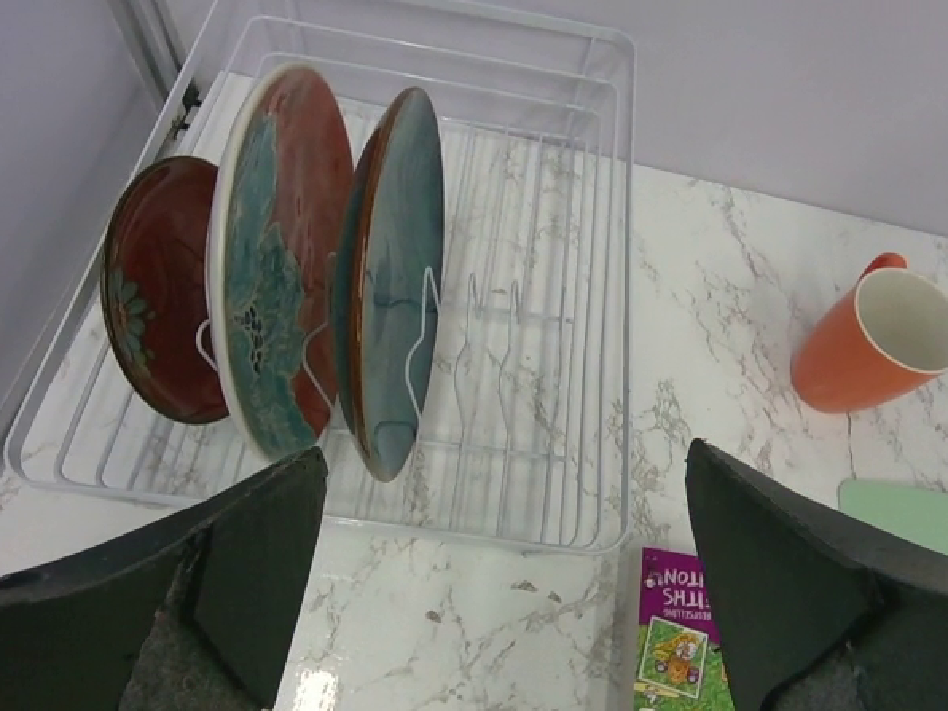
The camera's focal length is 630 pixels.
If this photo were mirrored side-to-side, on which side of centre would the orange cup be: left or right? left
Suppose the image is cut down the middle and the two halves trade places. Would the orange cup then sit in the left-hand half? yes
